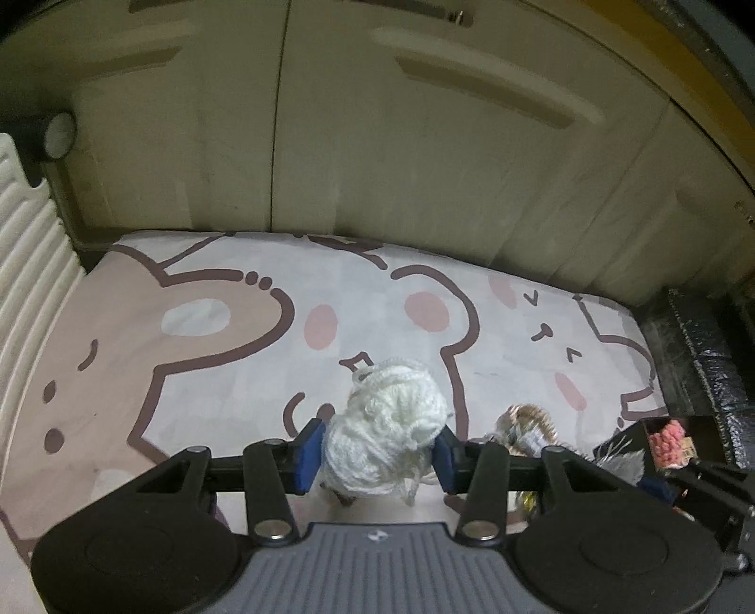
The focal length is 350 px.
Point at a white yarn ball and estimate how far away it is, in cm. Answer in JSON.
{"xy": [376, 446], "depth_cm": 12.4}
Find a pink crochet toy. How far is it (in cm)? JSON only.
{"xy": [666, 450], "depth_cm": 23.9}
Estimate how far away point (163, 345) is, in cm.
25.9
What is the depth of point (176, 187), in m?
0.294
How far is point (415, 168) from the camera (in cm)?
29.8
